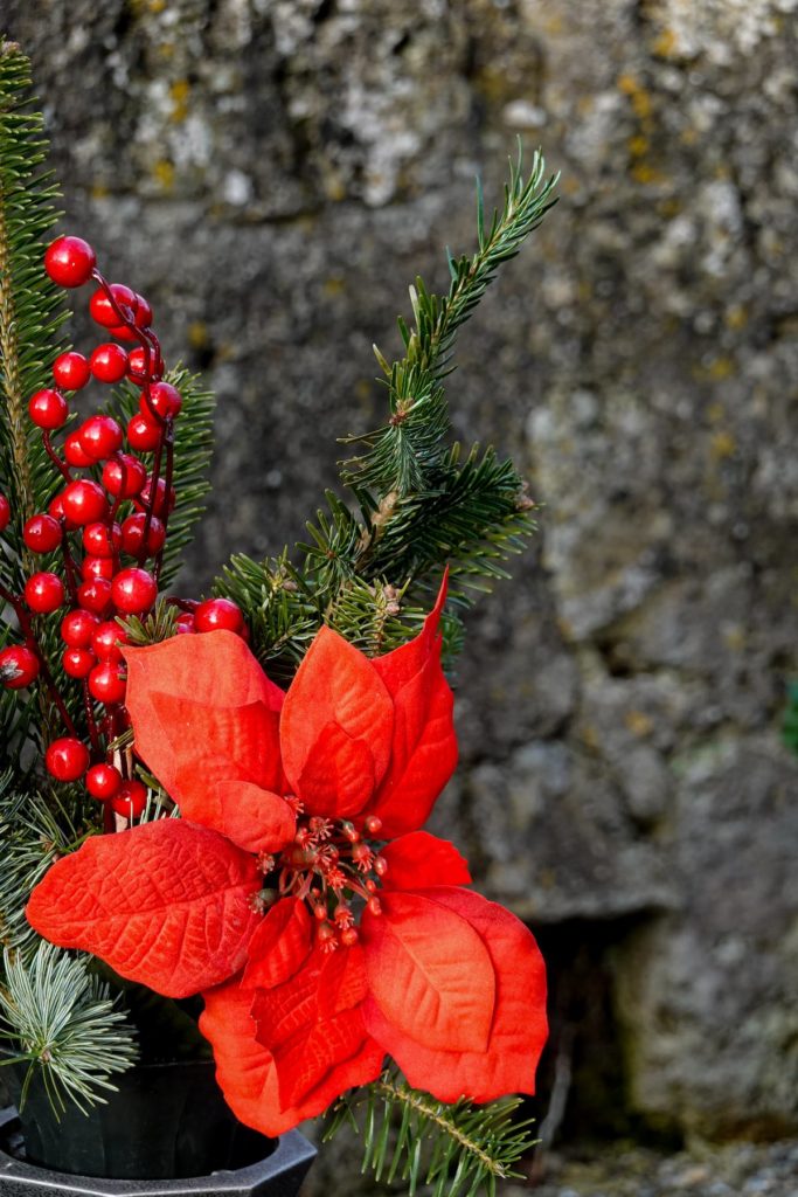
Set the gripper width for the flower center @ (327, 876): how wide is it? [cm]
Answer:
4.5 centimeters, roughly.
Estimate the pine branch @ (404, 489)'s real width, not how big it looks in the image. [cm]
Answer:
I'd estimate 7.1 centimeters.
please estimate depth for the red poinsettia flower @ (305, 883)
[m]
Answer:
Somewhere near 0.624 meters.
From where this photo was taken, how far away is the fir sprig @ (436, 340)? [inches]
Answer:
I'd say 26.6 inches.
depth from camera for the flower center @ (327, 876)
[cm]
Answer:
It's roughly 61.7 centimeters from the lens.
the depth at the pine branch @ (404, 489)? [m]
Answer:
I'd say 0.666 meters.
